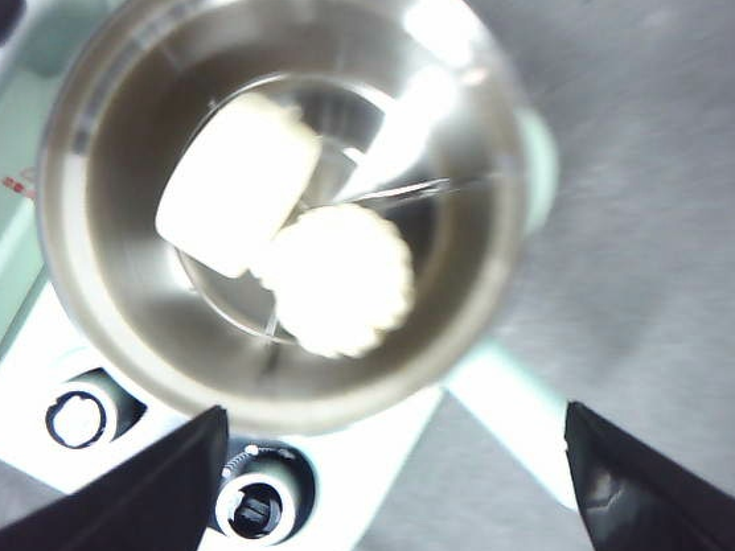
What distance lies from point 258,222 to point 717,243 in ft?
0.876

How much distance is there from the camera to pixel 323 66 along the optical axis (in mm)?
217

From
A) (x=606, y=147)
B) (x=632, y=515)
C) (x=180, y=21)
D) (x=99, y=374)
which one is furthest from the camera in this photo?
(x=606, y=147)

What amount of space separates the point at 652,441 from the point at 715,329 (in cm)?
7.4

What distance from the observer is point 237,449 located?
0.270 meters

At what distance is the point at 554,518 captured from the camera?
338 mm

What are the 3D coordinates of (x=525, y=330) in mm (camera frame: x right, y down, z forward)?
(89, 31, 332)

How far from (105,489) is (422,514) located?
0.909 ft

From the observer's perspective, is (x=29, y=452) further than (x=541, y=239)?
No

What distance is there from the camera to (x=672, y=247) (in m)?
0.330

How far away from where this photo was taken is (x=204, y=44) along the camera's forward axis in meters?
0.195

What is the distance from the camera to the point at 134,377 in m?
0.192

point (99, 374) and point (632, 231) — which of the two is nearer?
point (99, 374)

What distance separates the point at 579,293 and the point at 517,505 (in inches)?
4.97

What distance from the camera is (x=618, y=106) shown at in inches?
12.79

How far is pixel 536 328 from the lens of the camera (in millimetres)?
332

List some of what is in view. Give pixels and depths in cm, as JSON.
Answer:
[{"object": "ridged dome", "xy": [340, 280], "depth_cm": 20.8}, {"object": "steamer", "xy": [109, 295], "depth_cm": 19.6}, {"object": "smooth loaf", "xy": [237, 184], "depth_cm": 19.5}]

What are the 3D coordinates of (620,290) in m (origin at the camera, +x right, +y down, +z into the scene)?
(0.143, 0.008, 0.331)
